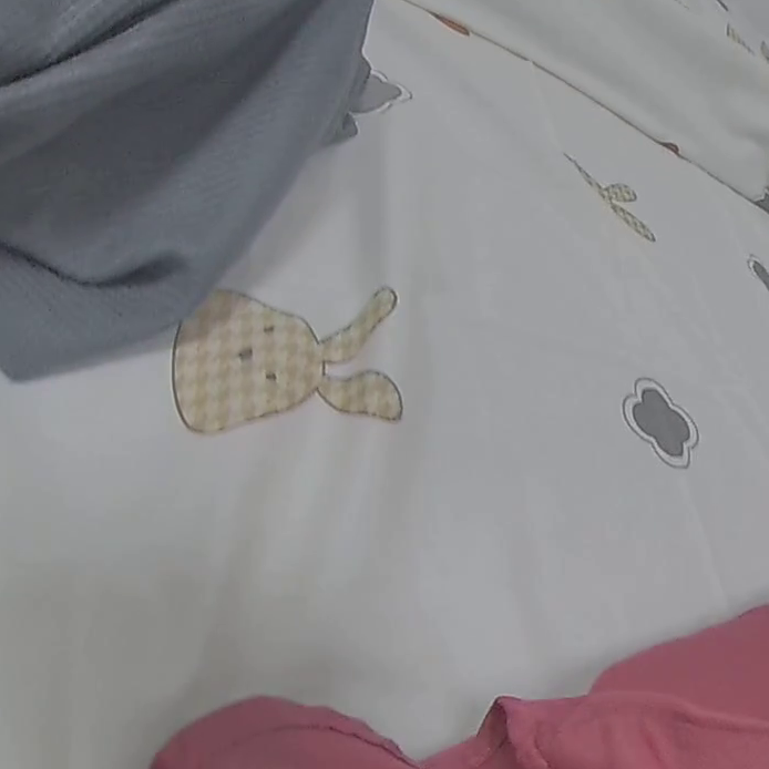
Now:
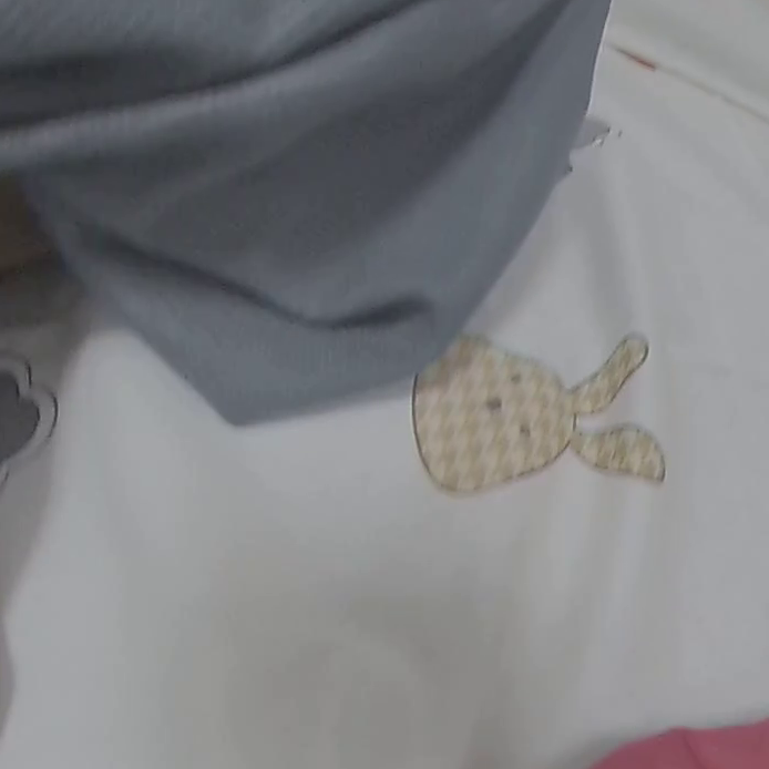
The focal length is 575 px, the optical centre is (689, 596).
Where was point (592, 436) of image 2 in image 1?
[339, 381]
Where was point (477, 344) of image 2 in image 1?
[238, 299]
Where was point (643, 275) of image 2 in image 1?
[408, 233]
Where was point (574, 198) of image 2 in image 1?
[350, 161]
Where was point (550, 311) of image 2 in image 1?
[309, 268]
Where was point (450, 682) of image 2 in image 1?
[190, 600]
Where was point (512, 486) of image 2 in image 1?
[256, 427]
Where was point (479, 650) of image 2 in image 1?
[217, 573]
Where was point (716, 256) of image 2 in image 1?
[489, 216]
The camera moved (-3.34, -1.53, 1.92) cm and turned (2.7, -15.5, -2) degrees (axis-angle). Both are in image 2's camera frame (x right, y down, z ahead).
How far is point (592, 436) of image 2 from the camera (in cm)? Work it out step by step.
In image 1: (339, 381)
Lens distortion: too large to triangulate
Depth ≈ 16.3 cm
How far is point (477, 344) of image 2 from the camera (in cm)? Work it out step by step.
In image 1: (238, 299)
Lens distortion: too large to triangulate
Depth ≈ 15.5 cm
